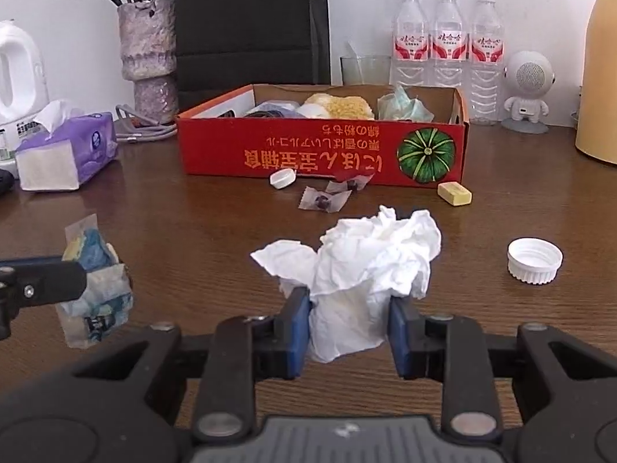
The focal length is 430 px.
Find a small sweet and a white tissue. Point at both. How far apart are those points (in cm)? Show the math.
Small sweet: pixel (452, 192), depth ≈ 40.4 cm
White tissue: pixel (368, 260), depth ≈ 13.2 cm
Difference in the image plane ≈ 9.5 cm
Depth difference = 40.4 − 13.2 = 27.2 cm
Distance = √(difference in the image plane² + depth difference²) = √(9.5² + 27.2²) = 28.8 cm
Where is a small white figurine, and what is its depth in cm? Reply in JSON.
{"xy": [529, 71], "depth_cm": 62.4}
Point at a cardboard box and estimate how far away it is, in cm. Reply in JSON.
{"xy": [403, 152], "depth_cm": 43.2}
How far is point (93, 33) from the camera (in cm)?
81.0
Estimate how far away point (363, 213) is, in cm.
39.5
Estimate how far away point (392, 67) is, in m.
0.686
